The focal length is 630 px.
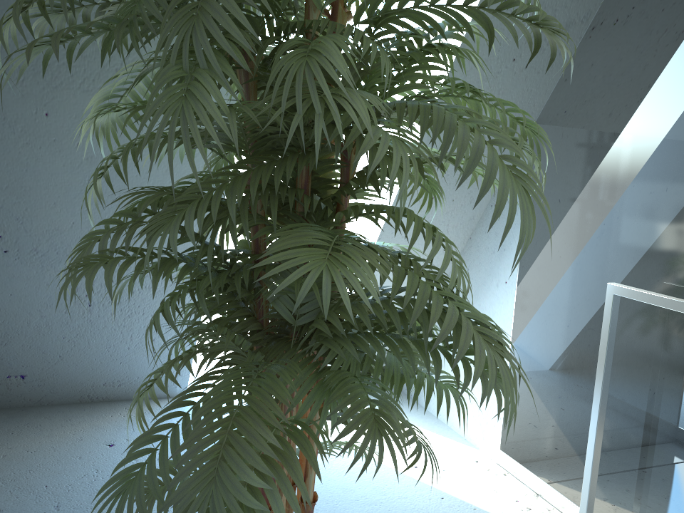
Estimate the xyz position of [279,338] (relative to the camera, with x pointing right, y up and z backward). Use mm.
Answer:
(-120, -159, -1221)

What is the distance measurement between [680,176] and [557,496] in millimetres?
1185

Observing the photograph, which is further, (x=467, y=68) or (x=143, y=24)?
(x=467, y=68)

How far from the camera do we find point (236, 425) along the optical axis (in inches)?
33.8

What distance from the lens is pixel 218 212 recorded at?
1.06 meters

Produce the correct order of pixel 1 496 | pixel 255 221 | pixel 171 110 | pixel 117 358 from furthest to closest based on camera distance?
1. pixel 117 358
2. pixel 1 496
3. pixel 255 221
4. pixel 171 110

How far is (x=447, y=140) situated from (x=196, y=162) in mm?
1418

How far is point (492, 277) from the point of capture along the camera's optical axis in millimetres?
2616

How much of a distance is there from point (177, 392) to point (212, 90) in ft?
8.14

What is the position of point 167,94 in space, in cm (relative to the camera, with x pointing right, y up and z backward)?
(-22, 21, -81)

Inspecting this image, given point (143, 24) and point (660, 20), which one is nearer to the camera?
point (143, 24)

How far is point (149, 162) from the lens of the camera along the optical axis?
6.81 feet

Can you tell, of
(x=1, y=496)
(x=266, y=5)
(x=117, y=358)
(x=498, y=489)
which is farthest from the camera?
(x=117, y=358)

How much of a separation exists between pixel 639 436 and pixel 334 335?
132cm

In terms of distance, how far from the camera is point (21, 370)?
2.65m

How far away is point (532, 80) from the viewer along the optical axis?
224cm

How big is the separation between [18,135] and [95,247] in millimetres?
511

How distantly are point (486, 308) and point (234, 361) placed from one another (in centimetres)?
169

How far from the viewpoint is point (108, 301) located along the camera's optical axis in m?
2.49

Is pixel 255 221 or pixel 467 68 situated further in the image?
pixel 467 68

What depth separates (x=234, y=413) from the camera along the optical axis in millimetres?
885

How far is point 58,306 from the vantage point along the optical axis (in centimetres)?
244

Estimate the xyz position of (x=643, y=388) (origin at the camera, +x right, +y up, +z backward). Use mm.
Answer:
(910, -399, -1899)
